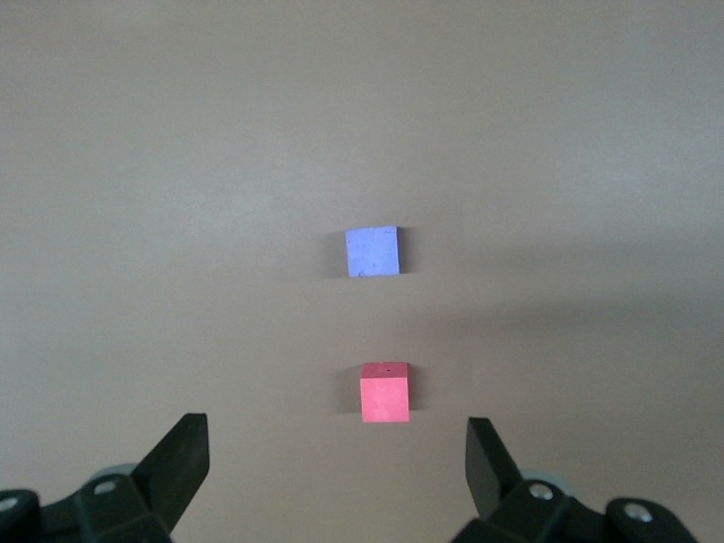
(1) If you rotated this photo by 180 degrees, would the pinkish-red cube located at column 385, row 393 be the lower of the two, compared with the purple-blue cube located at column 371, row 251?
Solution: No.
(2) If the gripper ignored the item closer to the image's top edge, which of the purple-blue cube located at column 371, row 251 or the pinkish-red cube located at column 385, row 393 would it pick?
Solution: The pinkish-red cube.
